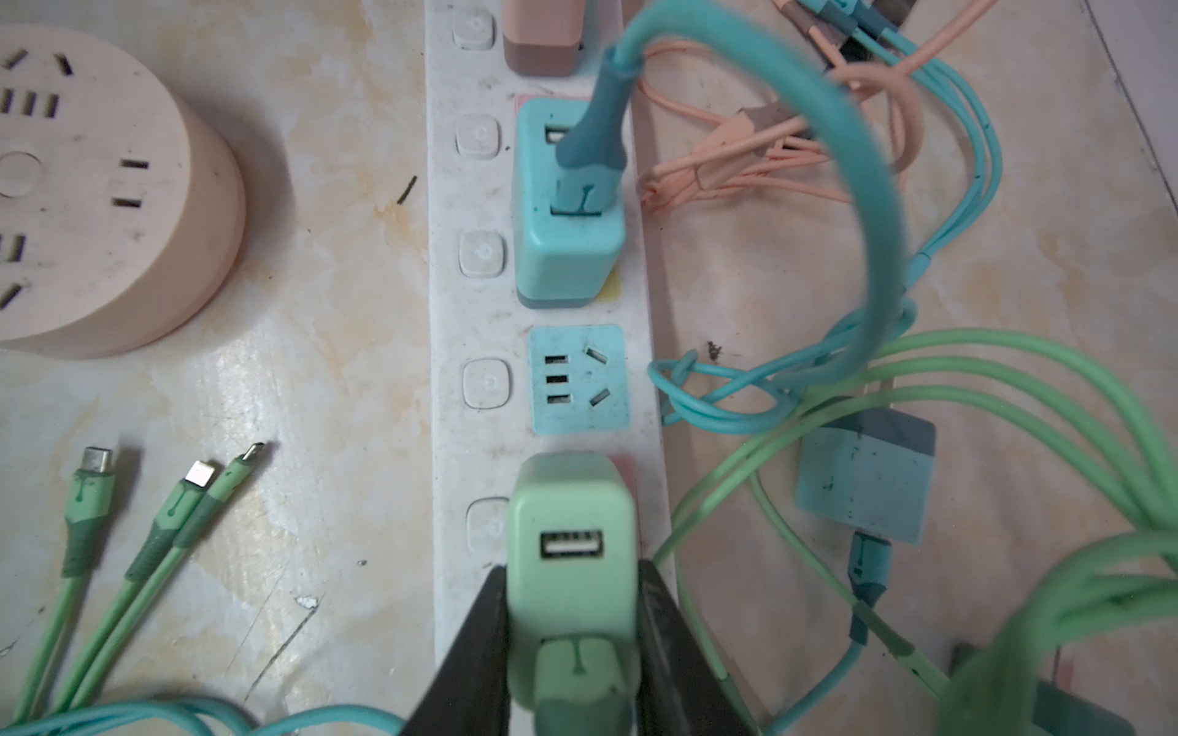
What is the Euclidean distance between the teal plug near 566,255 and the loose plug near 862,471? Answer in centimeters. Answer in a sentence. The loose plug near 862,471 lies at a distance from the teal plug near 566,255 of about 13.8 centimeters.
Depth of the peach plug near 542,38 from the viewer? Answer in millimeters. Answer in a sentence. The estimated depth of the peach plug near 542,38 from the camera is 140 millimeters.
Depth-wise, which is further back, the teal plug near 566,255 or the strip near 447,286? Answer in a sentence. Between the strip near 447,286 and the teal plug near 566,255, the one that lies farther from the camera is the strip.
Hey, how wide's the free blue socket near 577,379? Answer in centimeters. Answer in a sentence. The true width of the free blue socket near 577,379 is 3.3 centimeters.
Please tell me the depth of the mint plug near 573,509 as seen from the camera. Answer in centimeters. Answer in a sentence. The mint plug near 573,509 has a depth from the camera of 8.1 centimeters.
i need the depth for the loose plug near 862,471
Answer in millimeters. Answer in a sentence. From the viewpoint of this photo, the loose plug near 862,471 is 154 millimeters away.
